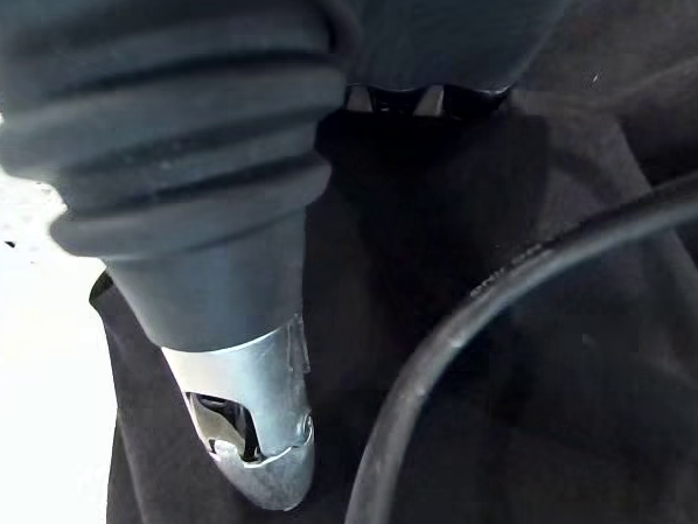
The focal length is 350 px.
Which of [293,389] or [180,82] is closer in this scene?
[180,82]

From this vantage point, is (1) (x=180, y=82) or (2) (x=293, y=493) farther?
(2) (x=293, y=493)

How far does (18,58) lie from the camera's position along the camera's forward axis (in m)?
0.037

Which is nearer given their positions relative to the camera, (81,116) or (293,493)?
(81,116)

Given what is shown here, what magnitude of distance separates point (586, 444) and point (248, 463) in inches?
3.25

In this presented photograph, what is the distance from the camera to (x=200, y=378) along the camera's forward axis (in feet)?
0.206

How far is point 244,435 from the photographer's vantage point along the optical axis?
0.067 m

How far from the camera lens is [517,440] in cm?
9.1

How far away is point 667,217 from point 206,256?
0.096 metres

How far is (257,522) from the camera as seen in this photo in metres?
0.084

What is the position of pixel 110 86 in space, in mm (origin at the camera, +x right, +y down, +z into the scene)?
(-27, -20, 40)

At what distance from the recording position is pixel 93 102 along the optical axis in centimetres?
4.1

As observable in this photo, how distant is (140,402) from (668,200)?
0.140 m

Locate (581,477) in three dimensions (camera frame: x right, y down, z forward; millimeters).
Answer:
(57, 53, 88)

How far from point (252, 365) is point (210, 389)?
0.035 feet

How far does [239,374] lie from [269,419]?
12mm

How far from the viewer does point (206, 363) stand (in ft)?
0.197

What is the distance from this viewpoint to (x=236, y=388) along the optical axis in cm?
6.3

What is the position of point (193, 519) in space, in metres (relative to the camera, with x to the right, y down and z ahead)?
(-0.040, 0.067, 0.088)

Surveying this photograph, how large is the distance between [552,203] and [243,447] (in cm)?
10.0

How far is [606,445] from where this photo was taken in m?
0.090
